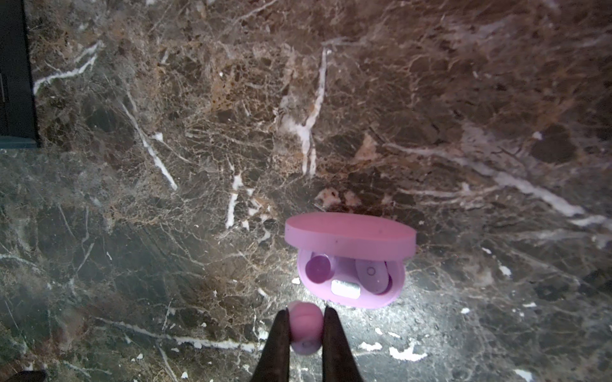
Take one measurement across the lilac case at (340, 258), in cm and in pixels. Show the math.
Physical span ≈ 5.8 cm
Opposite edges: (298, 254), (403, 266)
Span in the image = √((403 − 298)² + (266 − 254)²) = 106 px
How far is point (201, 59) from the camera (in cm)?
15.5
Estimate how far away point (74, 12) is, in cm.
18.7
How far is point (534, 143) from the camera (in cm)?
10.4
